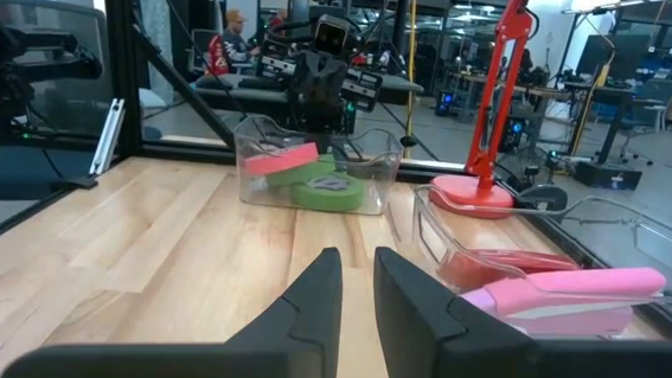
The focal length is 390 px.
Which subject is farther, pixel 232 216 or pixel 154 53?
pixel 154 53

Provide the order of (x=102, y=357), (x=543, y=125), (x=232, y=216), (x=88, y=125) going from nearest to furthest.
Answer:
(x=102, y=357) → (x=232, y=216) → (x=88, y=125) → (x=543, y=125)

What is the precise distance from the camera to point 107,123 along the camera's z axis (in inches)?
26.21

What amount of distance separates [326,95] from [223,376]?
0.53 meters

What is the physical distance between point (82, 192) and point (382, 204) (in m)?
0.45

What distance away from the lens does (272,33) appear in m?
0.55

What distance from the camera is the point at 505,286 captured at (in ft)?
1.11

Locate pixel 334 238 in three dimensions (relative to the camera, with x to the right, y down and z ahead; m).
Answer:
(-0.002, 0.067, 0.512)

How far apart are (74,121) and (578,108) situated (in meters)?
5.20

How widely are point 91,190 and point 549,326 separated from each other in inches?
23.94

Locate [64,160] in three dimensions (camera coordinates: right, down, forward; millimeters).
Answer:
(-546, -57, 748)

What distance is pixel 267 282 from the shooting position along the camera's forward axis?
0.40 m

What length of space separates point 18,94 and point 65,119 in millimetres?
99

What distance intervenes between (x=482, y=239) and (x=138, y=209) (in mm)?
492

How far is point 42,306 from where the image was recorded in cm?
32.1

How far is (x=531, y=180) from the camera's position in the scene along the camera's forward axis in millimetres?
2647

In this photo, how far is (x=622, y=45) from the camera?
165.32 inches

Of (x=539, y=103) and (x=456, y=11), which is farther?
(x=456, y=11)

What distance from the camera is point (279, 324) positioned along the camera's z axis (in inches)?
2.44

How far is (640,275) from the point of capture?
0.34 meters

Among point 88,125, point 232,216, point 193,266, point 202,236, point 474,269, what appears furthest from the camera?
point 88,125

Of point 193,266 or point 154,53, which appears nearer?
point 193,266

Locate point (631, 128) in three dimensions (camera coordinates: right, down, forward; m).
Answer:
(3.786, -0.773, 5.010)
